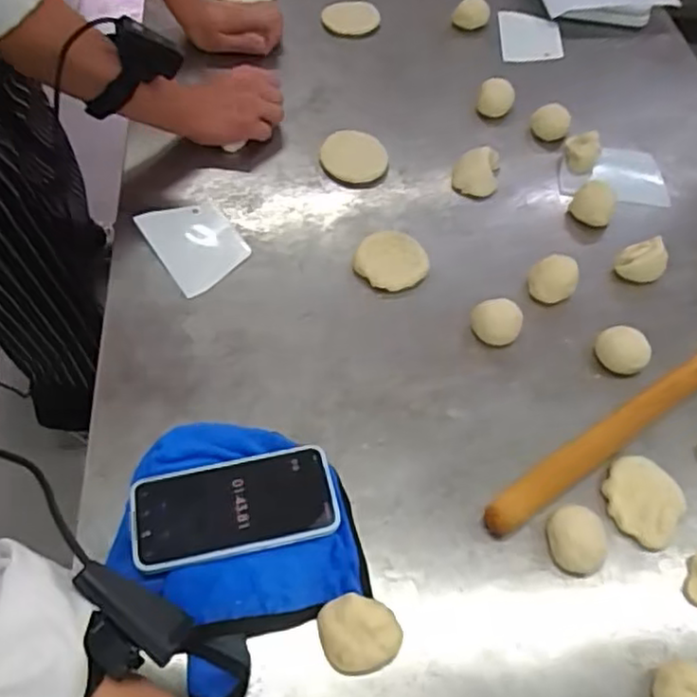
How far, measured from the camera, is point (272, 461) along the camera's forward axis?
542 mm

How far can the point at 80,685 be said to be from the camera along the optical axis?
1.118 feet

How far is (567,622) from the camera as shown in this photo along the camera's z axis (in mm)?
523

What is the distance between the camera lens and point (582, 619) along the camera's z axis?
20.58 inches

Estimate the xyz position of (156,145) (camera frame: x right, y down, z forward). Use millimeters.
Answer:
(-224, -238, 778)

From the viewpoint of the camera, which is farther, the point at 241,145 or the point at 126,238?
the point at 241,145

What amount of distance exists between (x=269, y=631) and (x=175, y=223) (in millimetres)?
432

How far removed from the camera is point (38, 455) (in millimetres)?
1410

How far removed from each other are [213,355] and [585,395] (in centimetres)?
35.7

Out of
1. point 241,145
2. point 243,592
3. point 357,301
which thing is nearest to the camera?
point 243,592

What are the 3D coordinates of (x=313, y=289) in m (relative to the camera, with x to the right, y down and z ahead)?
(-0.036, -0.062, 0.698)

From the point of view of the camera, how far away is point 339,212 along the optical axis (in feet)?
2.461

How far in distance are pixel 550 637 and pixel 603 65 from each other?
2.697ft

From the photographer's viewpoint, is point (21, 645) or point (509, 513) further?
point (509, 513)

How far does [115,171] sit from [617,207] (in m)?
1.298

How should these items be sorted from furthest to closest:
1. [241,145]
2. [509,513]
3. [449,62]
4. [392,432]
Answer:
1. [449,62]
2. [241,145]
3. [392,432]
4. [509,513]

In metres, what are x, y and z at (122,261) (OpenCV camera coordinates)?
(-0.229, -0.088, 0.674)

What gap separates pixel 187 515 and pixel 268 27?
25.38 inches

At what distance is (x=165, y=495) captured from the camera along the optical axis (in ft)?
1.712

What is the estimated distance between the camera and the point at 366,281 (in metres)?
0.698

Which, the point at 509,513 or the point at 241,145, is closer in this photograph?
the point at 509,513

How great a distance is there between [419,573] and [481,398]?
174mm

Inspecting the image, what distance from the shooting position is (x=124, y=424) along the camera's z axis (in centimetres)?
59.1
